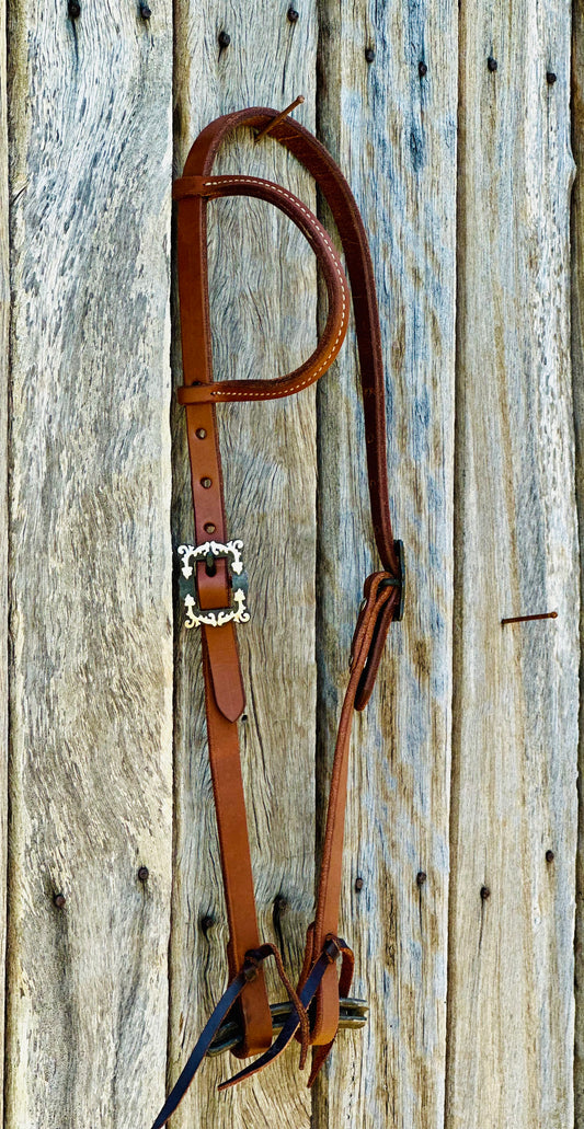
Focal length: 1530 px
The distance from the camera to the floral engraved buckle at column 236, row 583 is 0.926 metres.
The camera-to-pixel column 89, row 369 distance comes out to 0.905 metres.
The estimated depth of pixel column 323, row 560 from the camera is 0.996 metres.
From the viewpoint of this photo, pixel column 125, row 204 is 0.912 metres away.
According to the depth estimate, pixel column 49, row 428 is 0.892 metres from the camera.
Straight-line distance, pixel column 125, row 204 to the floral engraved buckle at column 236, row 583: 0.235 metres.
